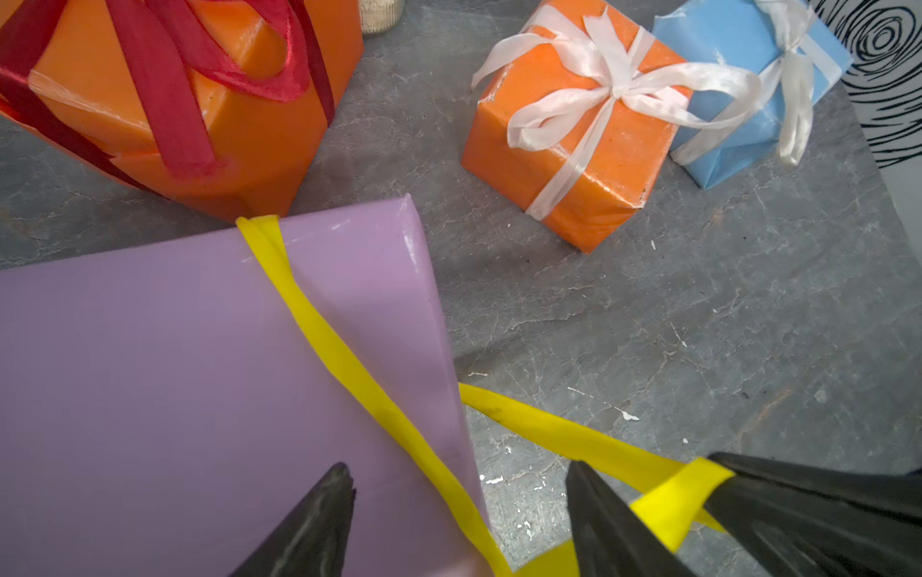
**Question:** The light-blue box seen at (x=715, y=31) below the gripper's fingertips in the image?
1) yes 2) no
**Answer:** 2

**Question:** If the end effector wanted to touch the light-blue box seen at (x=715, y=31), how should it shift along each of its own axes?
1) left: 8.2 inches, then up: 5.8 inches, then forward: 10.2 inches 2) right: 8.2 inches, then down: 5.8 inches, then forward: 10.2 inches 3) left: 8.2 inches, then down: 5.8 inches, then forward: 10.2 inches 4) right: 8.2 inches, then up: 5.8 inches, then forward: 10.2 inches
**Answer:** 4

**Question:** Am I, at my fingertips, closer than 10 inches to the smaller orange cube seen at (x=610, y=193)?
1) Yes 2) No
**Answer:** 1

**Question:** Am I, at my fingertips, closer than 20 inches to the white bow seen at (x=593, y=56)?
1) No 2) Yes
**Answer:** 2

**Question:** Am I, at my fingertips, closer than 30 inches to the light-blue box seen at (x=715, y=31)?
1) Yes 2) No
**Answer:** 1

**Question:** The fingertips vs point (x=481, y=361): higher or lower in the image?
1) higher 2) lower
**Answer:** 2

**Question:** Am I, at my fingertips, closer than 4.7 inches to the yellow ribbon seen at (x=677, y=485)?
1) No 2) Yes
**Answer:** 2

